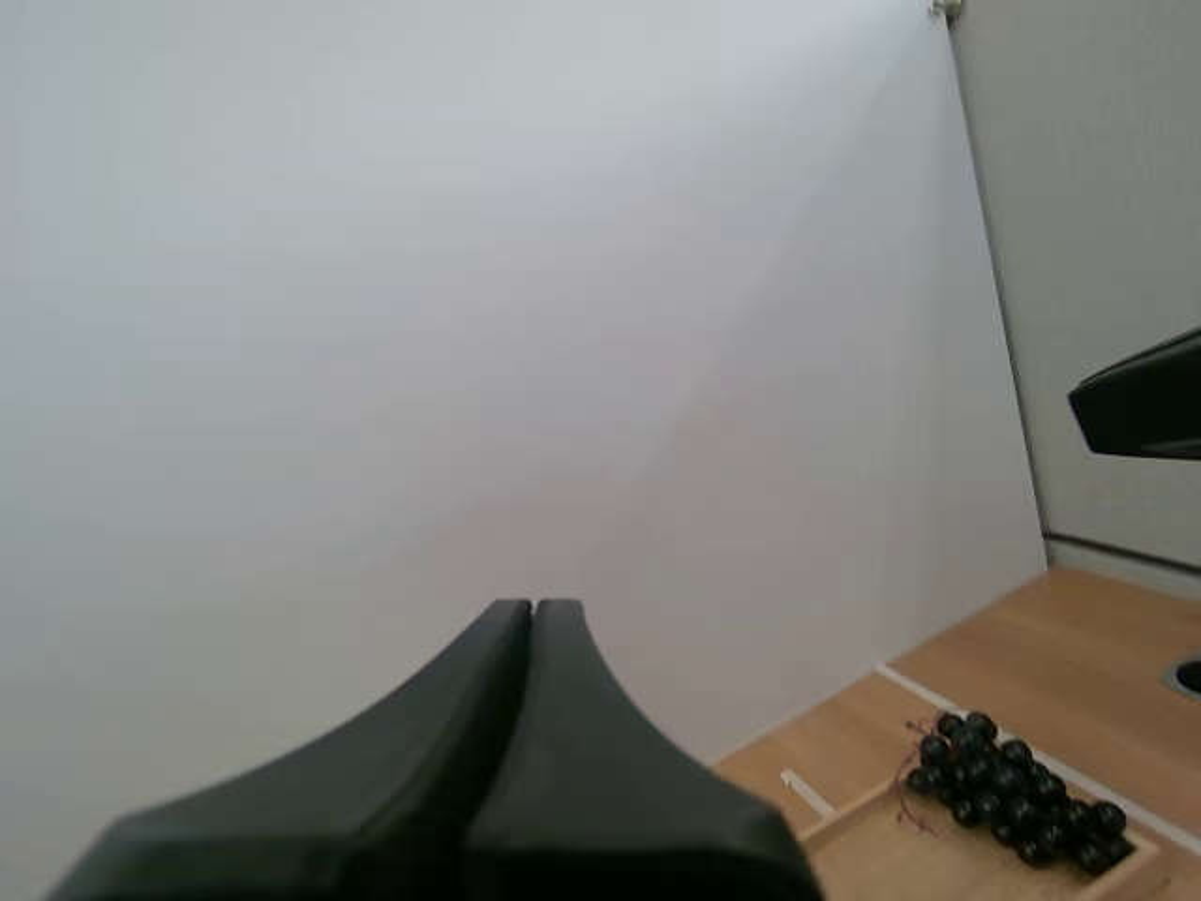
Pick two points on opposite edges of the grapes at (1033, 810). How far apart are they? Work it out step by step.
Physical size ≈ 17.1 cm
Edges: (908, 727), (1113, 863)
Size in the image = sqrt((1113 - 908)^2 + (863 - 727)^2) = 246 px
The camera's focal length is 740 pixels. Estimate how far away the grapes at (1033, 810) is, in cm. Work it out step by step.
Depth = focal length * physical size / size in the image = 740 * 17.1 / 246 = 51.4 cm
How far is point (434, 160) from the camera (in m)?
0.54
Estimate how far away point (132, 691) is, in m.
0.51
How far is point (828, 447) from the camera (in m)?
0.73
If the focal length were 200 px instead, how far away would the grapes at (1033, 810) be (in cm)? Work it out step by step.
Depth = focal length * physical size / size in the image = 200 * 17.1 / 246 = 13.9 cm
